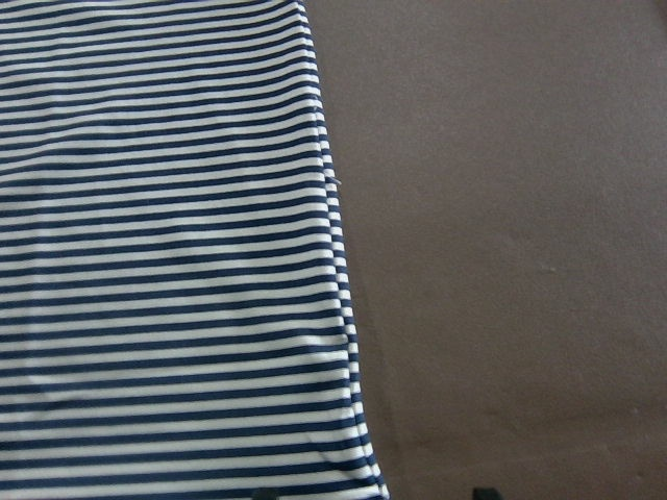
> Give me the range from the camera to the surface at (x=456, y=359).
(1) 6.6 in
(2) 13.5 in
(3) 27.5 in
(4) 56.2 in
1
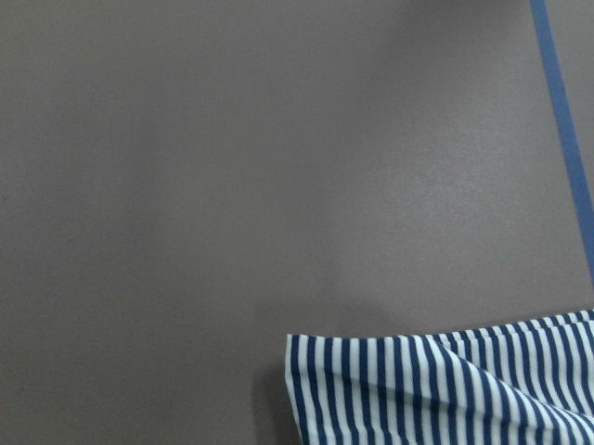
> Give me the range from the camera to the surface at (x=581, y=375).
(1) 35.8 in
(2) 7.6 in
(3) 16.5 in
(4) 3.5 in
2
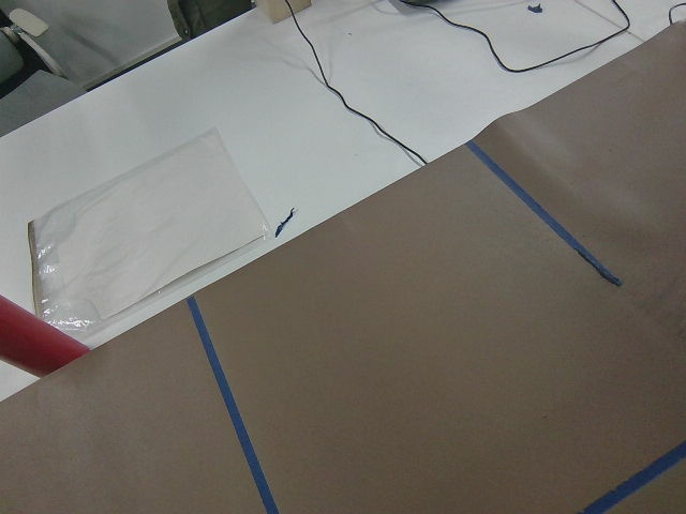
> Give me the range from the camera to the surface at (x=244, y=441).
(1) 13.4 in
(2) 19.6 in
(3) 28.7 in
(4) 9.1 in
2
